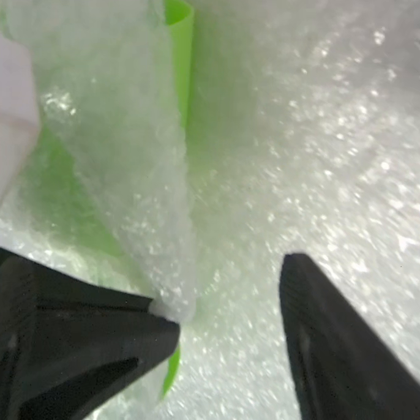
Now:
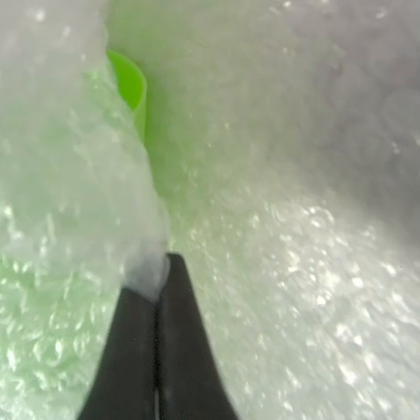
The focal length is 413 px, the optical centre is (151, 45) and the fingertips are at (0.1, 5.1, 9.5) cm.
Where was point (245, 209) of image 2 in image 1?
[285, 99]
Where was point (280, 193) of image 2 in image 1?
[314, 77]
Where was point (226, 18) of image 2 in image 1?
out of view
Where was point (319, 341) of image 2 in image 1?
[350, 192]
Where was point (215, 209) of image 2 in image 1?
[259, 107]
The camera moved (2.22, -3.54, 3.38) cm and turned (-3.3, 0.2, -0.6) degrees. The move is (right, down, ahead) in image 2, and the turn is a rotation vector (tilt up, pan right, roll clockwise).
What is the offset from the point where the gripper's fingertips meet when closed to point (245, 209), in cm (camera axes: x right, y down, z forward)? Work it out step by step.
Same point in image 1: (285, 99)
Lens distortion: small
With the camera's turn undone = (285, 99) rotated by (3.3, -0.2, 0.6) degrees = (282, 76)
Disparity in y = 76 - 209 = -133 px
Pixels from centre = 76 - 45 = 31 px
Depth = (focal length * move down - pixels from centre * move ahead) / disparity = (413 * (-3.54) - 31 * 3.38) / (-133) = (-1462.02 - 104.78) / (-133) = -1566.8 / (-133) = 11.8 cm
Right of the camera: about 2.7 cm
Down from the camera: about 4.4 cm
From the fingertips = (right, down, depth) - fingertips = (2.7, 4.4, 11.8) - (0.1, 5.1, 9.5) = (2.6, -0.7, 2.3) cm
Would the fingertips close on that exact spot? no
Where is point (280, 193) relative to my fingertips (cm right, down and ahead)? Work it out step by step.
Same point in image 1: (314, 77)
Lens distortion: small
With the camera's turn undone = (314, 77) rotated by (3.3, -0.2, 0.6) degrees = (312, 55)
Disparity in y = 55 - 193 = -138 px
Pixels from centre = 55 - 45 = 10 px
Depth = (focal length * move down - pixels from centre * move ahead) / disparity = (413 * (-3.54) - 10 * 3.38) / (-138) = (-1462.02 - 33.8) / (-138) = -1495.82 / (-138) = 10.8 cm
Right of the camera: about 3.4 cm
Down from the camera: about 3.6 cm
From the fingertips = (right, down, depth) - fingertips = (3.4, 3.6, 10.8) - (0.1, 5.1, 9.5) = (3.3, -1.5, 1.3) cm
Would the fingertips close on that exact spot? no
